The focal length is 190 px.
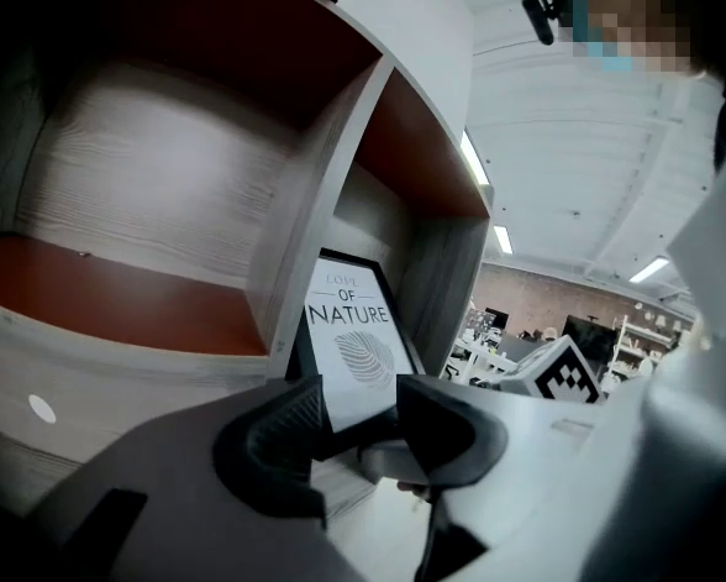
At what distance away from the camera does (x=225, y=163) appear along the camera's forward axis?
0.438 ft

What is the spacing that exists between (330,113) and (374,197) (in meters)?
0.161

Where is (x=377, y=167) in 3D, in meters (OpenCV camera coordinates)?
(0.020, -0.167, 0.223)

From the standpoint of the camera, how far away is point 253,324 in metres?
0.115

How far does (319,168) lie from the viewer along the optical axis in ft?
0.287

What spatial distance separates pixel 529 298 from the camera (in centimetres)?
370.3

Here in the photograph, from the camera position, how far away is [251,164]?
14.9cm

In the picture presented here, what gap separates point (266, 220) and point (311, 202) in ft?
0.371

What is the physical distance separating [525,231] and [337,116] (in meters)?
4.157

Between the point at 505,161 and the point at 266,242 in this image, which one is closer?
the point at 266,242

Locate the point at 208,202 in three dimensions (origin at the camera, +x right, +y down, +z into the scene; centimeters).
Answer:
(-14.7, -8.4, 13.5)

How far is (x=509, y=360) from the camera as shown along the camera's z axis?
1.659 meters

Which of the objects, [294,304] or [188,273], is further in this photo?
[188,273]

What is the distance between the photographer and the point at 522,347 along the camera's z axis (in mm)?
1597

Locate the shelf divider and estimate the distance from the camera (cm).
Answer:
[316, 204], 8.1 cm

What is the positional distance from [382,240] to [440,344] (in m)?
0.188

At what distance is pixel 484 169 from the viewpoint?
144.4 centimetres

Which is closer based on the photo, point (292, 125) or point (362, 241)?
point (292, 125)
